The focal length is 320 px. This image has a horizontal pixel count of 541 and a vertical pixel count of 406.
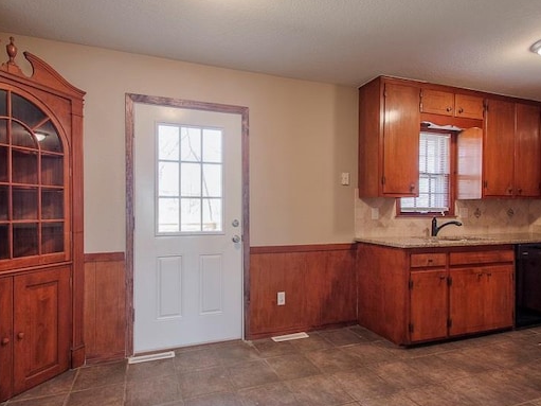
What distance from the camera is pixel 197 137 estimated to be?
262cm

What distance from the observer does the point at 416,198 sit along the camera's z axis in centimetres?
348

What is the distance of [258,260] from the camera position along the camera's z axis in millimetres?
2812

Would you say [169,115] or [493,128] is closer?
[169,115]

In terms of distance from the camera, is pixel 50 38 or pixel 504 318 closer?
pixel 50 38

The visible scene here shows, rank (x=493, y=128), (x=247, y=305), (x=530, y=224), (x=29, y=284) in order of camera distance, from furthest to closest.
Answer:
(x=530, y=224) > (x=493, y=128) > (x=247, y=305) > (x=29, y=284)

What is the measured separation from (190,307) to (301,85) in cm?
223

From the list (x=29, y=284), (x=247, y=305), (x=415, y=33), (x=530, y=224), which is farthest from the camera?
(x=530, y=224)

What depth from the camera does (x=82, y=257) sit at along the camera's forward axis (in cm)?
223

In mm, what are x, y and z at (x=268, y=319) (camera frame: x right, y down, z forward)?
(-25, 1051, 2827)

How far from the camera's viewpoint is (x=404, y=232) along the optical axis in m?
3.38

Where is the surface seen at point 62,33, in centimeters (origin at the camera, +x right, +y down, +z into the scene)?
(-144, -117, 213)

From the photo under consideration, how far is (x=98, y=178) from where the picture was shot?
232cm

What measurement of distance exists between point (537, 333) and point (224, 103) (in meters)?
3.53

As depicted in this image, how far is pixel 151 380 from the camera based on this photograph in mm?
2057

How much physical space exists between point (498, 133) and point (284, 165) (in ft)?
7.62

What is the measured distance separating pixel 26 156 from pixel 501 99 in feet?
14.2

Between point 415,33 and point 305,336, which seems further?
point 305,336

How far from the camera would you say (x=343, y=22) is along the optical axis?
6.94 ft

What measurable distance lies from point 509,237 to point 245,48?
3.19m

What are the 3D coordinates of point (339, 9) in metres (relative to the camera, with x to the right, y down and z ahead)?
(0.41, -1.16, 1.97)

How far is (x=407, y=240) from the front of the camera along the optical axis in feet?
9.90

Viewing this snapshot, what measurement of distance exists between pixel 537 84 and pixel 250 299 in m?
3.40
